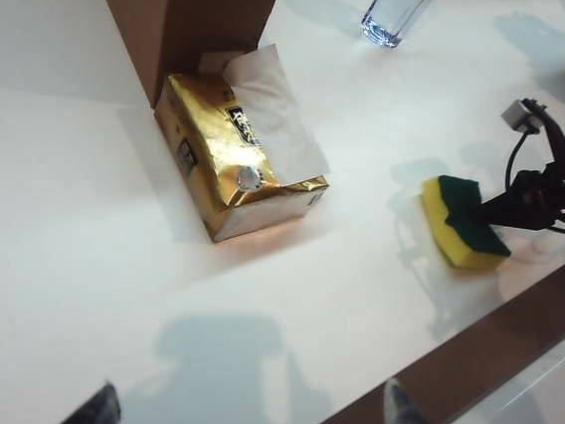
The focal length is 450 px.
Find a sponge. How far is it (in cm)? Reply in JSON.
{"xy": [470, 244], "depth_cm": 47.5}
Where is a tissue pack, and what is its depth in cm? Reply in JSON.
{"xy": [237, 190], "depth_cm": 34.8}
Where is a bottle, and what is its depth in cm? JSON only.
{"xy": [400, 1], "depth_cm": 56.1}
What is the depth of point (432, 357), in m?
0.43
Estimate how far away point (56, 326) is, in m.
0.31
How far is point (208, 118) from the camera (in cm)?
36.4
